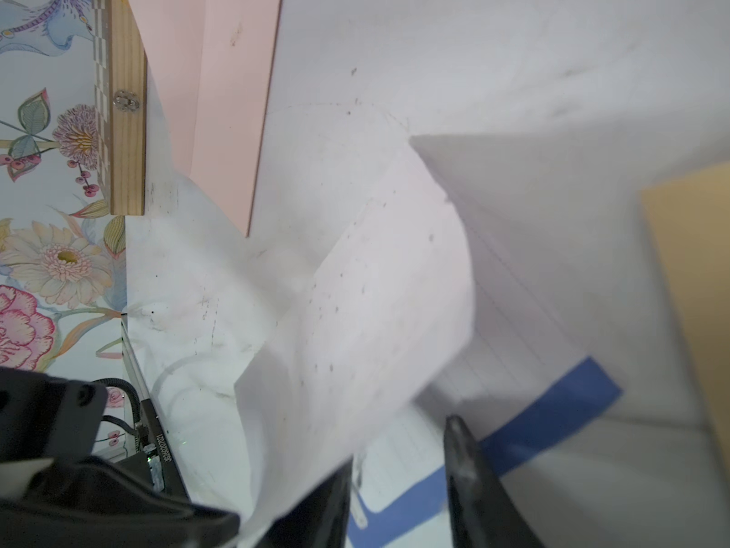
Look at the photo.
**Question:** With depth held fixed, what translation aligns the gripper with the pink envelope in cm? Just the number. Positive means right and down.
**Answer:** -12.9, -12.0

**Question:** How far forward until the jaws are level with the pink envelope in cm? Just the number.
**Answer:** 18.2

